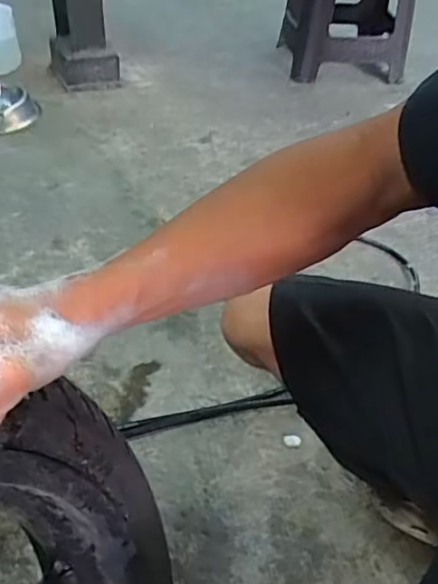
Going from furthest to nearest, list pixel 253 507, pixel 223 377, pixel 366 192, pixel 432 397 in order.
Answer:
pixel 223 377
pixel 253 507
pixel 432 397
pixel 366 192

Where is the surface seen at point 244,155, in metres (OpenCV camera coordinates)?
(0.060, -0.324, 1.420)

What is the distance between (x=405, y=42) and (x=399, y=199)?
163.2 cm

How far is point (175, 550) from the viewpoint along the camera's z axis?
685 millimetres

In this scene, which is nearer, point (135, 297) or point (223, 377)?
point (135, 297)

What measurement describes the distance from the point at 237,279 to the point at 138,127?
3.933ft

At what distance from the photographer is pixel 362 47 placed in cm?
176.5

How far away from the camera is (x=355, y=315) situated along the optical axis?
1.925ft

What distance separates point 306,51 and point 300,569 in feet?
4.96

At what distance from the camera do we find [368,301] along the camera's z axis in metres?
0.59

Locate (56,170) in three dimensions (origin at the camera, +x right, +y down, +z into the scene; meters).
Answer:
(-0.369, -0.274, 1.326)

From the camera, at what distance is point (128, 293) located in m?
0.34

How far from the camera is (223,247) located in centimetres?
36.1

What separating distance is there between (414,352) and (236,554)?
334 millimetres

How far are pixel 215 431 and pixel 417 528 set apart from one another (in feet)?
0.93

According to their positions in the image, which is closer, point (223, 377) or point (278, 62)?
point (223, 377)

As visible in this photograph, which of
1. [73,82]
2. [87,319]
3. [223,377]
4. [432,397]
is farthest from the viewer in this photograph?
[73,82]

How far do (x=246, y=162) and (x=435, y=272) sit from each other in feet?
1.69

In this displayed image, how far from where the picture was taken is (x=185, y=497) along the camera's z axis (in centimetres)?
73.8

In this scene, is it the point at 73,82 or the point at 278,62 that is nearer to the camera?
the point at 73,82

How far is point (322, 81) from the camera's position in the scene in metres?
1.78

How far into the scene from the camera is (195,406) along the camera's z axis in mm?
856

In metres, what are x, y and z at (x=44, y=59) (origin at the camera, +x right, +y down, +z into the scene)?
(-0.551, -0.731, 1.865)
